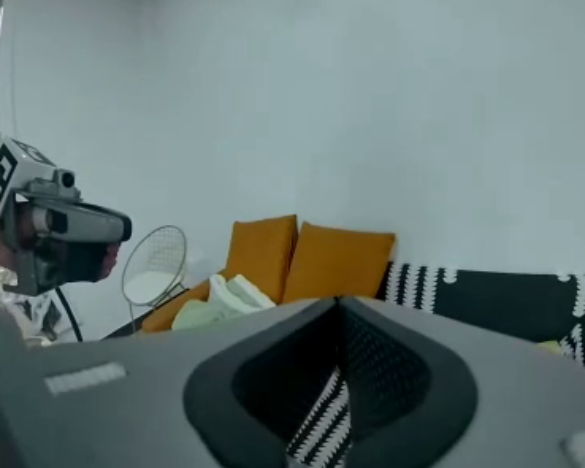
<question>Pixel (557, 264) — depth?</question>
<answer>Approx. 55.3 cm.</answer>
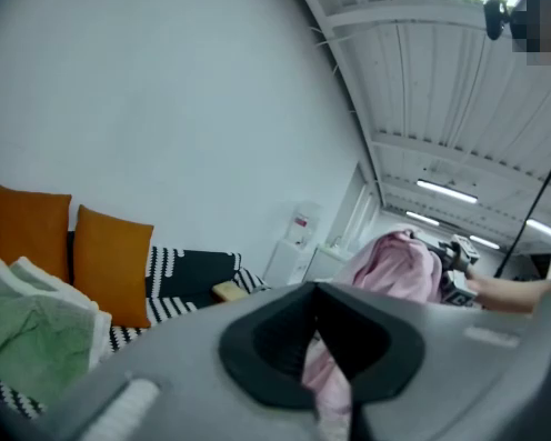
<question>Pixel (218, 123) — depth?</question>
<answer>Approx. 113.8 cm.</answer>
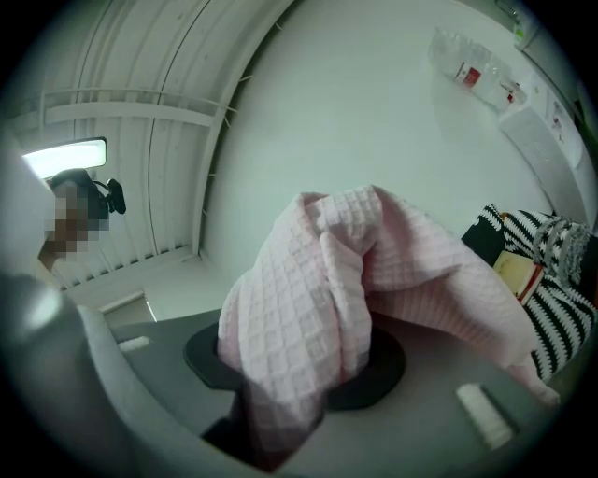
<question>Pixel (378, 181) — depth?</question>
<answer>Approx. 81.1 cm.</answer>
